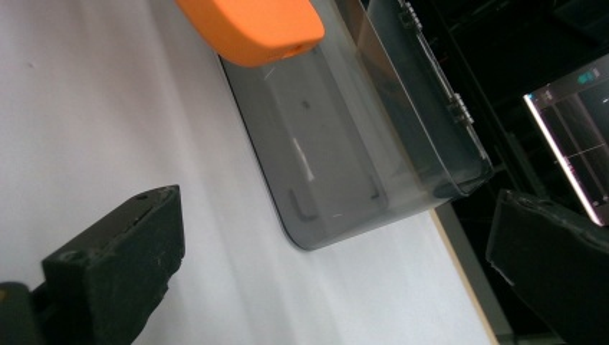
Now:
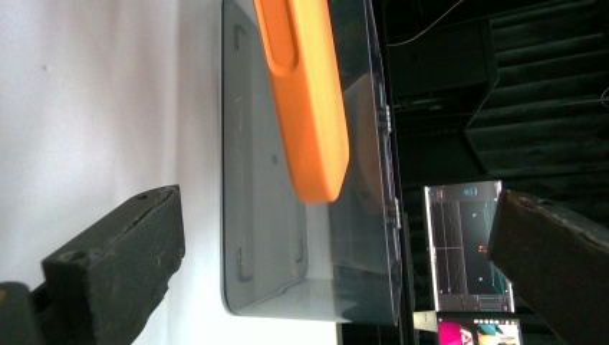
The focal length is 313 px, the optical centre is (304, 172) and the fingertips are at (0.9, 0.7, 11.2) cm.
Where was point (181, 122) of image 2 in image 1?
[184, 94]
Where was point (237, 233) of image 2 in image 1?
[283, 176]
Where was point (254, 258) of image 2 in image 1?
[314, 199]
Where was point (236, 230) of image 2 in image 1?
[280, 174]
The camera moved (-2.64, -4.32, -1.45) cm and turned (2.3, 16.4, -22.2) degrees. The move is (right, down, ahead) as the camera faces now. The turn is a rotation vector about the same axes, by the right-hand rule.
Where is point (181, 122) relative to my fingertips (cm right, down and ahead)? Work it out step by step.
Same point in image 1: (184, 94)
Lens distortion: small
Without the rotation = (184, 94) rotated by (-2.3, -16.4, 22.2) degrees = (115, 33)
Disparity in y = 33 - 122 = -89 px
Pixels from centre = 33 - 172 = -139 px
Depth = (focal length · move down - pixels from centre · move ahead) / disparity = (313 · (-4.32) - (-139) · (-1.45)) / (-89) = (-1352.16 - 201.55) / (-89) = -1553.71 / (-89) = 17.5 cm
Right of the camera = (x - centre x) · depth / focal length = (181 - 304) · 17.5 / 313 = -6.9 cm
Down from the camera = (y - centre y) · depth / focal length = (122 - 172) · 17.5 / 313 = -2.8 cm
Offset = (right, down, depth) - fingertips = (-6.9, -2.8, 17.5) - (0.9, 0.7, 11.2) = (-7.8, -3.5, 6.3) cm
Between the fingers? no
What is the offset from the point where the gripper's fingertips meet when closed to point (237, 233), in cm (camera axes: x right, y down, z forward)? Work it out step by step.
Same point in image 1: (283, 176)
Lens distortion: small
Without the rotation = (283, 176) rotated by (-2.3, -16.4, 22.2) degrees = (188, 162)
Disparity in y = 162 - 233 = -71 px
Pixels from centre = 162 - 172 = -10 px
Depth = (focal length · move down - pixels from centre · move ahead) / disparity = (313 · (-4.32) - (-10) · (-1.45)) / (-71) = (-1352.16 - 14.5) / (-71) = -1366.66 / (-71) = 19.2 cm
Right of the camera = (x - centre x) · depth / focal length = (237 - 304) · 19.2 / 313 = -4.1 cm
Down from the camera = (y - centre y) · depth / focal length = (233 - 172) · 19.2 / 313 = 3.7 cm
Offset = (right, down, depth) - fingertips = (-4.1, 3.7, 19.2) - (0.9, 0.7, 11.2) = (-5.0, 3.0, 8.0) cm
Between the fingers? no
